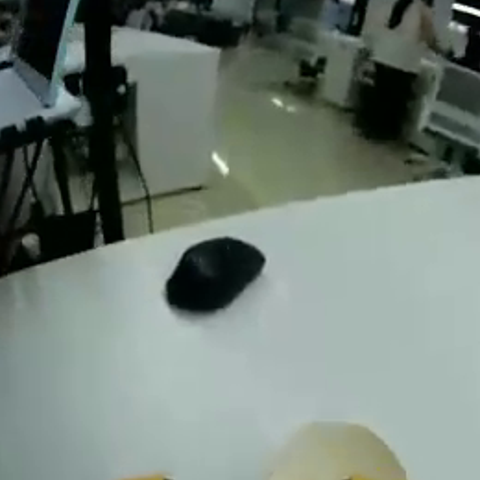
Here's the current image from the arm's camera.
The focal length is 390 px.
Input: Test: the mouse at 215,270 width greater than 94 millimetres? (yes/no)
Output: No.
Input: the depth at the mouse at 215,270? I need it in millimetres. Digits only.
Output: 330
